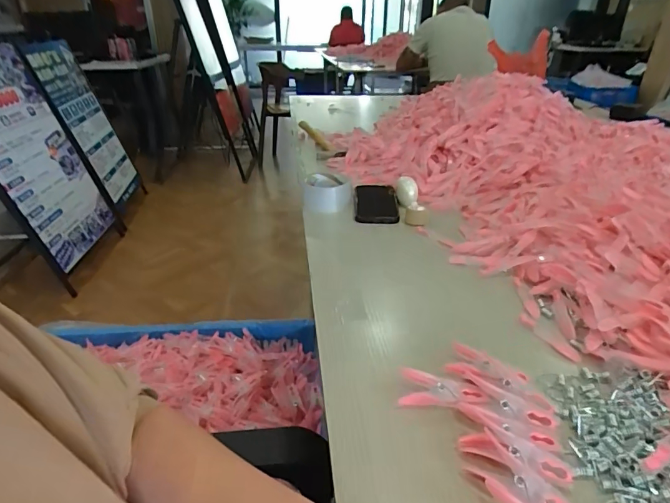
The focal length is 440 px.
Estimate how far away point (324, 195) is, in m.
0.737
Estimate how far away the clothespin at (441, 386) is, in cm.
39.5
